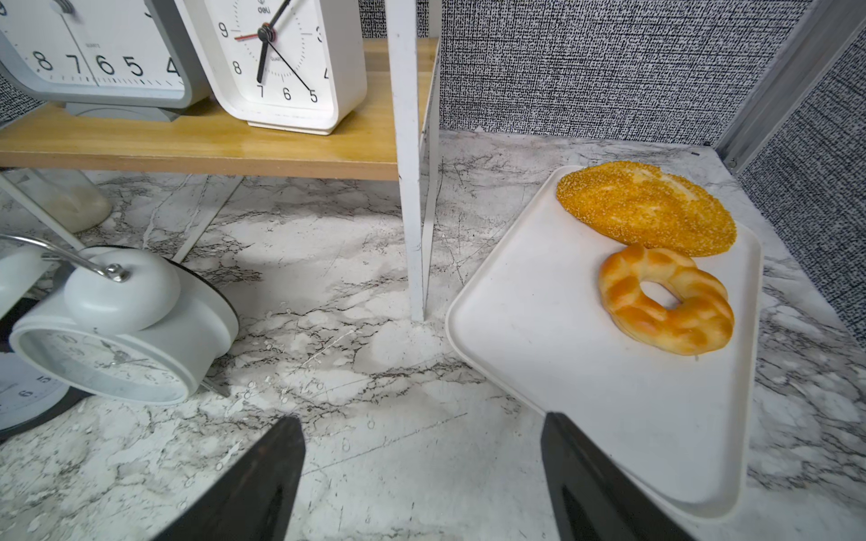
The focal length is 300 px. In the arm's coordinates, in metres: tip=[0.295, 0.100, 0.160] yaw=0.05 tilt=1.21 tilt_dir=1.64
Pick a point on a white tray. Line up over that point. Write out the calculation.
White tray: pixel (660, 406)
Going straight down, the gripper lands at: (431, 503)
Offset right in the image ≈ 0.178 m
Offset up in the image ≈ 0.056 m
Image right, in the arm's axes = (cos(yaw), sin(yaw)) = (cos(0.05), sin(0.05)) = (0.999, 0.050)
Image up, in the arm's axes = (-sin(yaw), cos(yaw)) = (-0.050, 0.999)
Move = offset right · image right + offset up · image up = 0.178 · (0.999, 0.050) + 0.056 · (-0.050, 0.999) = (0.175, 0.065) m
Goal = tip + move = (0.295, 0.100) + (0.175, 0.065) = (0.470, 0.165) m
Distance to move = √(0.175² + 0.065²) = 0.187 m
Lined up to begin with (within 0.02 m)? 0.187 ≥ 0.02, so no
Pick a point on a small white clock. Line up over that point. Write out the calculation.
Small white clock: pixel (281, 51)
Going straight down, the gripper lands at: (431, 503)
Offset right in the image ≈ -0.074 m
Offset up in the image ≈ 0.157 m
Image right, in the arm's axes = (cos(yaw), sin(yaw)) = (cos(0.05), sin(0.05)) = (0.999, 0.050)
Image up, in the arm's axes = (-sin(yaw), cos(yaw)) = (-0.050, 0.999)
Move = offset right · image right + offset up · image up = -0.074 · (0.999, 0.050) + 0.157 · (-0.050, 0.999) = (-0.082, 0.153) m
Goal = tip + move = (0.295, 0.100) + (-0.082, 0.153) = (0.213, 0.253) m
Distance to move = √((-0.082)² + 0.153²) = 0.174 m
Lined up to begin with (within 0.02 m)? 0.174 ≥ 0.02, so no
